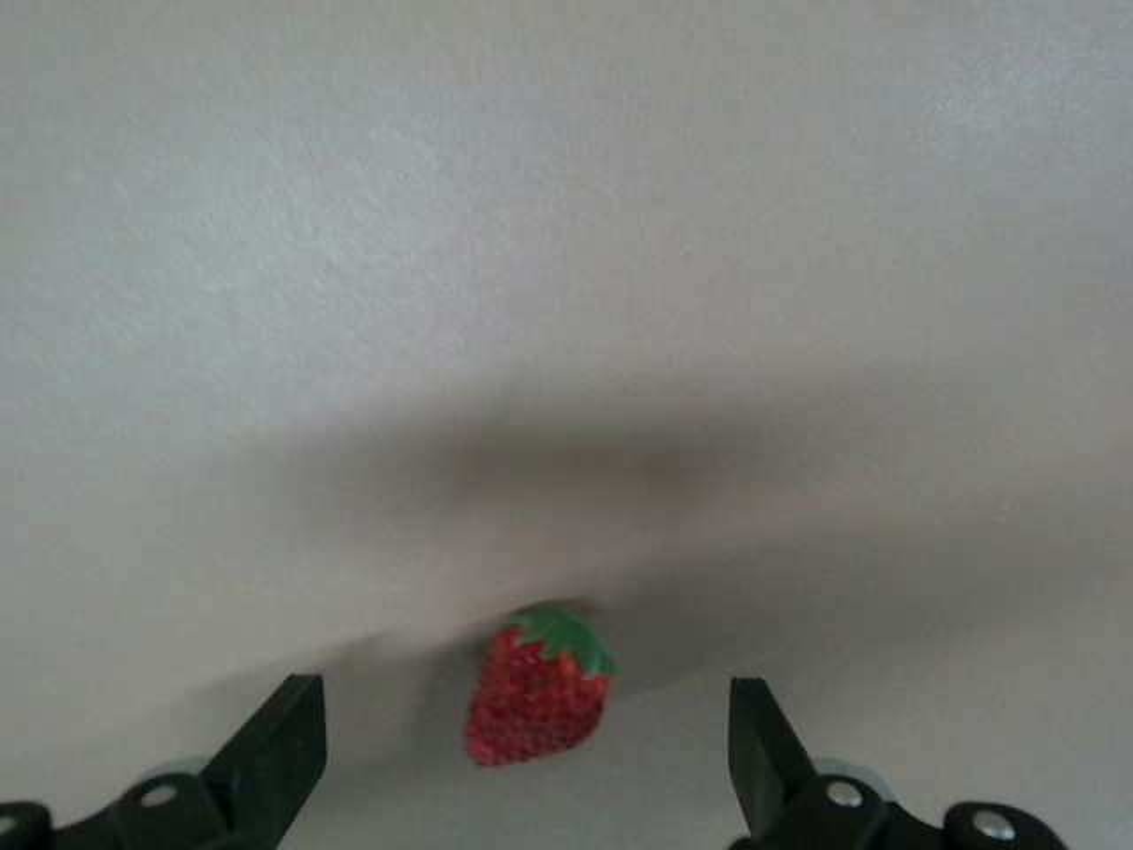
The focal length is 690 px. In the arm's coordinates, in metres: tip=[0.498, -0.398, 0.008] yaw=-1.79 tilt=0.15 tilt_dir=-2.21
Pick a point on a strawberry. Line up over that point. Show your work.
Strawberry: pixel (544, 677)
Where the gripper would land: (528, 692)
Gap right in the picture ≈ 0.003 m
Gap up in the picture ≈ 0.008 m
Picture right, in the arm's axes = (cos(yaw), sin(yaw)) = (cos(-1.79), sin(-1.79)) = (-0.217, -0.976)
Picture up, in the arm's axes = (-sin(yaw), cos(yaw)) = (0.976, -0.217)
Move = gap right · picture right + gap up · picture up = 0.003 · (-0.217, -0.976) + 0.008 · (0.976, -0.217) = (0.007, -0.005) m
New position = tip + move = (0.498, -0.398) + (0.007, -0.005) = (0.505, -0.403) m
Length of the move = √(0.007² + (-0.005)²) = 0.009 m
Lined up to begin with (within 0.02 m)? 0.009 < 0.02, so yes
